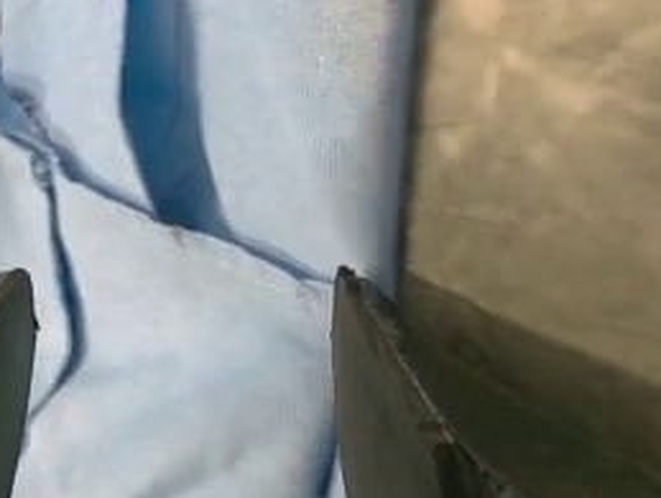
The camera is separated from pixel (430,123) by 13.9 cm.
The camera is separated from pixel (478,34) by 12.8 cm.
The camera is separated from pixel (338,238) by 15.4 cm.
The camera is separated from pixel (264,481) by 17.7 cm.
